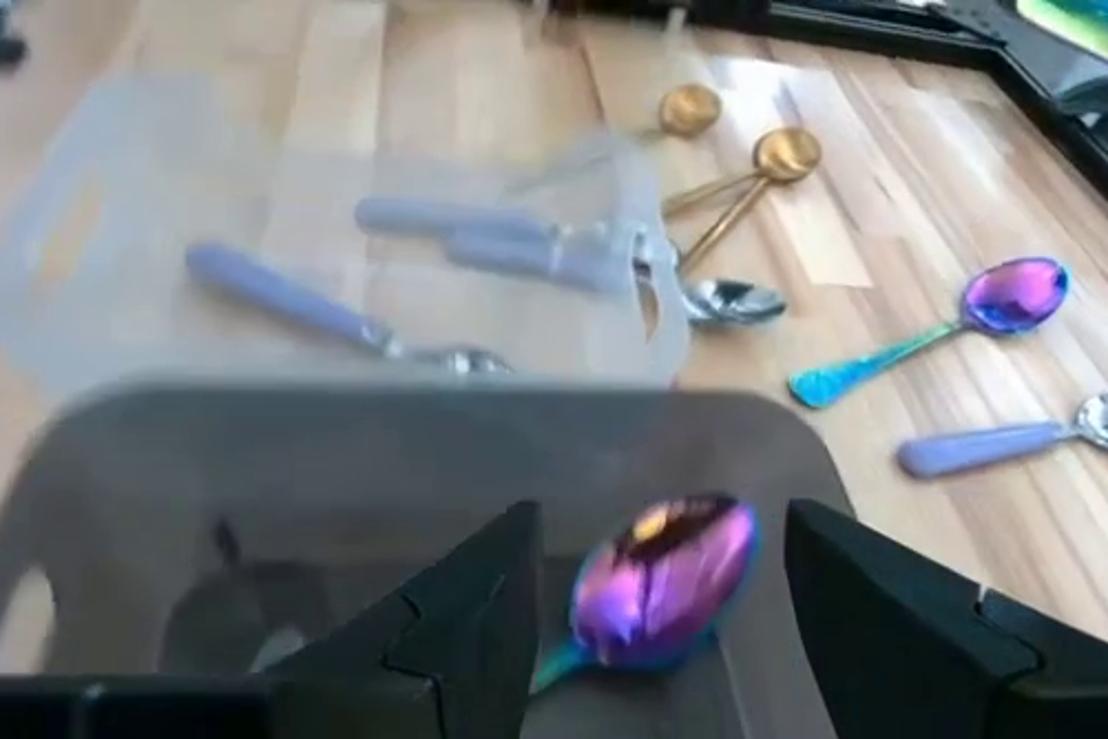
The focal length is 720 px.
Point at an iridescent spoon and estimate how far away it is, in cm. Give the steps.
Pixel: (660, 583)
Endpoints: (582, 564), (705, 639)
Size in the image = √((705 − 582)² + (639 − 564)²) = 144 px
Actual size ≈ 4.3 cm
Depth = focal length × actual size / size in the image = 720 × 4.3 / 144 = 21.5 cm
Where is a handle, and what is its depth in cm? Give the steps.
Pixel: (222, 266)
Endpoints: (187, 250), (385, 342)
Size in the image = √((385 − 187)² + (342 − 250)²) = 218 px
Actual size ≈ 9.2 cm
Depth = focal length × actual size / size in the image = 720 × 9.2 / 218 = 30.4 cm
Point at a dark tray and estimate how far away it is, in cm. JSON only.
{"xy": [350, 479], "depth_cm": 21.0}
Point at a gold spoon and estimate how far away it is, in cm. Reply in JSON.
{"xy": [786, 147], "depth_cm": 44.4}
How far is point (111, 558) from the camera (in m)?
0.18
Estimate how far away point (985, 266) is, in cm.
44.1
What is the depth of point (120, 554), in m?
0.19
